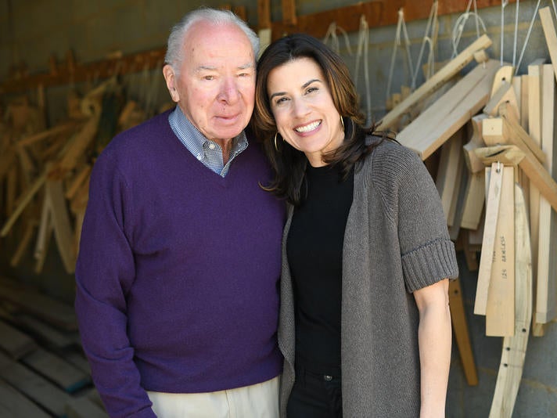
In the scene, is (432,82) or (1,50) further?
(1,50)

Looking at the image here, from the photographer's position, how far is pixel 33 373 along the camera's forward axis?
3838 mm

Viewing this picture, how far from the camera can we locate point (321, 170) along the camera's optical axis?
1685mm

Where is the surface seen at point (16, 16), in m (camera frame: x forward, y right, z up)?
(5.41, -2.26, 1.66)

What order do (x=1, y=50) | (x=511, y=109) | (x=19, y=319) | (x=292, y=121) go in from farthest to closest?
(x=1, y=50) > (x=19, y=319) > (x=511, y=109) > (x=292, y=121)

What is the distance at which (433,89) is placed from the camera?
2.20m

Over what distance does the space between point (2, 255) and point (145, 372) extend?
4.99m

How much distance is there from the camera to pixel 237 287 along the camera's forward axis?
1.67m

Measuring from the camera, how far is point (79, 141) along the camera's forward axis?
13.0 feet

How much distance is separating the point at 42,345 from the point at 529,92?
3.61 metres

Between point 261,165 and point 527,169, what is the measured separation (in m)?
0.79

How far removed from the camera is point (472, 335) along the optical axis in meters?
2.27

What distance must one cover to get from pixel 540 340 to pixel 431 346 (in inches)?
30.5

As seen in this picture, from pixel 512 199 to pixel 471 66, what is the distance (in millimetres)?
555

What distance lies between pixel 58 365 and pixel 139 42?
2095 millimetres

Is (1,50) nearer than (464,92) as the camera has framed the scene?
No

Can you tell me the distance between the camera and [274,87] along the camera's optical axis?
1.66 meters

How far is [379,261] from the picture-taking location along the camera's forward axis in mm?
1524

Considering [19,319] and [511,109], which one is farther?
[19,319]

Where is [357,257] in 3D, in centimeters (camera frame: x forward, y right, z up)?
(151, 19, -12)

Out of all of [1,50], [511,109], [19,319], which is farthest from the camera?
[1,50]

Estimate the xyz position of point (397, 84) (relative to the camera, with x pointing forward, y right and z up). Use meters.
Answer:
(2.48, 0.47, 0.49)

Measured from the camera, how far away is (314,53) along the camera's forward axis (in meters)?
1.60
